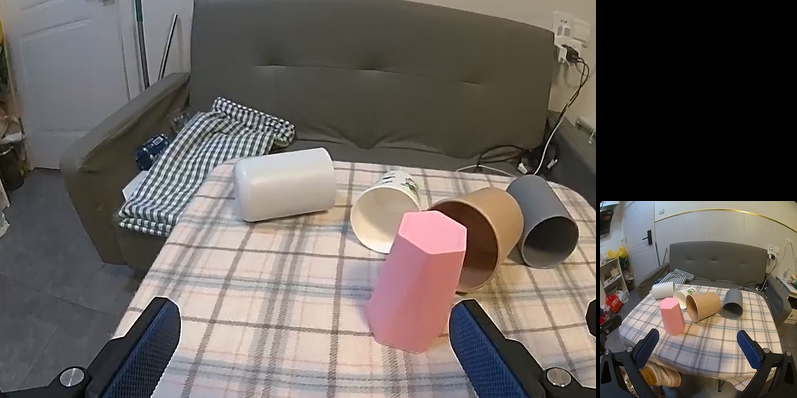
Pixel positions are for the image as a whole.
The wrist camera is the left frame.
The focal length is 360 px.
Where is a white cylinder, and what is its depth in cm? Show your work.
Location: (285, 183)
Edges: (233, 193), (336, 177)
Size in the image = √((336 − 233)² + (193 − 177)²) = 104 px
Physical size ≈ 10.8 cm
Distance from the camera = focal length × physical size ÷ size in the image = 360 × 10.8 ÷ 104 = 37.4 cm
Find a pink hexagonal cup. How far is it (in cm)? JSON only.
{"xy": [415, 280], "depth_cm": 22.7}
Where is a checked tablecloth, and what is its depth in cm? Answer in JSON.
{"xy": [280, 329], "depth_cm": 27.3}
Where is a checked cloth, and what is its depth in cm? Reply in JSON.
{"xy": [210, 148], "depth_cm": 88.2}
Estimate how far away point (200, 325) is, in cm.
27.1
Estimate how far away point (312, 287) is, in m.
0.316
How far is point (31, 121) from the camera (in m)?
1.392
